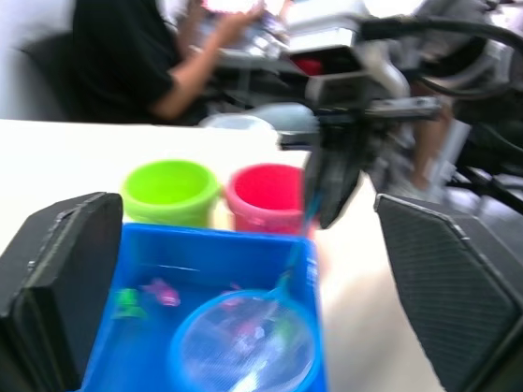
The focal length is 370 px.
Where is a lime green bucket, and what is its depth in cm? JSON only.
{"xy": [165, 192], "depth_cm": 44.1}
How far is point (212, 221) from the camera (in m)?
0.409
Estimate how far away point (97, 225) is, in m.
0.076
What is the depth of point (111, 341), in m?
0.311
